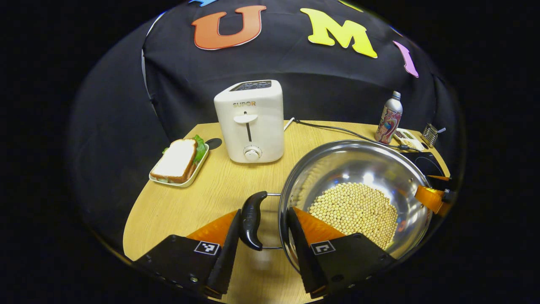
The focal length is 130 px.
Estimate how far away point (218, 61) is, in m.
0.373
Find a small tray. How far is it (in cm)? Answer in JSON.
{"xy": [188, 182], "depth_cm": 22.6}
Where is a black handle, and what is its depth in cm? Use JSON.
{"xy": [250, 214], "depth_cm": 12.4}
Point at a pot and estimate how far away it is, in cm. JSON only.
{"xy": [344, 161], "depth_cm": 19.7}
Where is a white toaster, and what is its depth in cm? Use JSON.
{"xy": [248, 104], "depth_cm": 19.0}
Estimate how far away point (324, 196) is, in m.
0.190
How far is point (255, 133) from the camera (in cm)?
22.8
